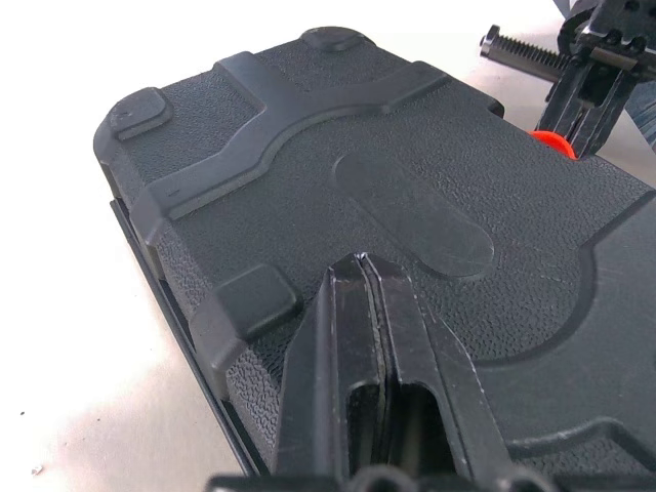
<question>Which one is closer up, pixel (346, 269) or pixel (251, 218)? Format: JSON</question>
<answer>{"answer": "pixel (346, 269)"}</answer>
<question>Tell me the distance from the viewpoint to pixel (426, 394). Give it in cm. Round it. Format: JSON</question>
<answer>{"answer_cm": 6}</answer>
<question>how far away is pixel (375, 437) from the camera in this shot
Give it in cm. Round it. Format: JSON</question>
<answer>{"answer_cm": 6}</answer>
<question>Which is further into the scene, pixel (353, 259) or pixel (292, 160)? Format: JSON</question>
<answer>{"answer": "pixel (292, 160)"}</answer>
